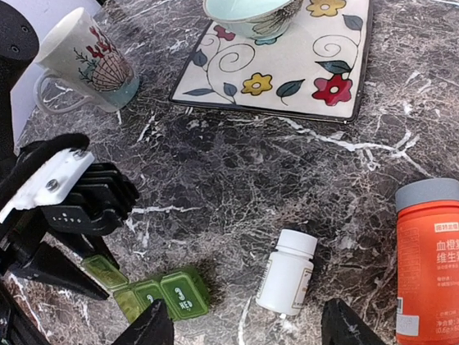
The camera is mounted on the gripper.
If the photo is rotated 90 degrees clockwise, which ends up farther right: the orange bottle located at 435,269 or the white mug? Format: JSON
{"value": "the white mug"}
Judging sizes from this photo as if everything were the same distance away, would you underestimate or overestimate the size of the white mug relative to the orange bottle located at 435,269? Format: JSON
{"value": "underestimate"}
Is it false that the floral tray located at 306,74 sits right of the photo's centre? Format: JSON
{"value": "no"}
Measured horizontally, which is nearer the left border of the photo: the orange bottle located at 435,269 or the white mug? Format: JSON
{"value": "the white mug"}
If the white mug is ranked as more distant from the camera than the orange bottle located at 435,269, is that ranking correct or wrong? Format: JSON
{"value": "correct"}
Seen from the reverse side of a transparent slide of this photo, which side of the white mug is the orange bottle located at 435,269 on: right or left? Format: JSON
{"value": "left"}
